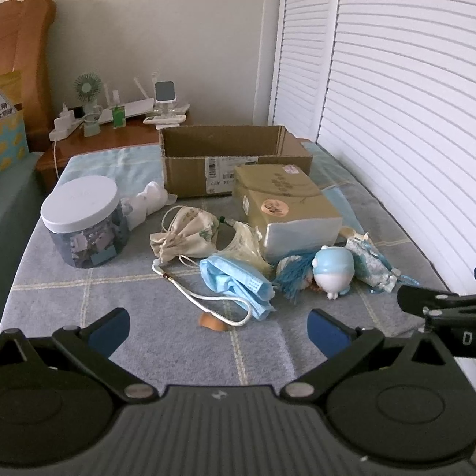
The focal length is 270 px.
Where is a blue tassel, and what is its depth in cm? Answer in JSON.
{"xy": [292, 275], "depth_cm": 27.1}
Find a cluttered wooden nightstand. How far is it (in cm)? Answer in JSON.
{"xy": [105, 143], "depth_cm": 71.0}
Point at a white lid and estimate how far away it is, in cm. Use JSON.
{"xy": [85, 223], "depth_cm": 26.0}
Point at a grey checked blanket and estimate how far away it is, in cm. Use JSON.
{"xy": [112, 293], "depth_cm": 27.3}
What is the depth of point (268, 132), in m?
0.476
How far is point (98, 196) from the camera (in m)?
0.284
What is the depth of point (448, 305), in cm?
9.9
